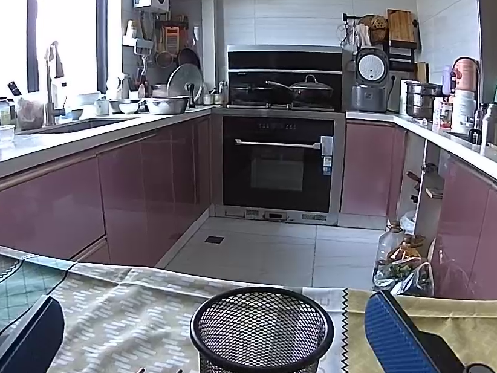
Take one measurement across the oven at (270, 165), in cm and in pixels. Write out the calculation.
True span ≈ 82.4 cm
Edges: (223, 163), (342, 169)
Apparent span = √((342 - 223)² + (169 - 163)²) = 119 px
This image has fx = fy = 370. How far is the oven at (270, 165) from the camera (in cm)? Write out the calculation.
Distance from the camera = focal length · true span / apparent span = 370 · 82.4 / 119 = 256.2 cm
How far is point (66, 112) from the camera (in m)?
1.809
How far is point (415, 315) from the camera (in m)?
0.352
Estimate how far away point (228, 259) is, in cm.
210.4
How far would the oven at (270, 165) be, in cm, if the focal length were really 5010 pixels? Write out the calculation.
Distance from the camera = focal length · true span / apparent span = 5010 · 82.4 / 119 = 3469.1 cm
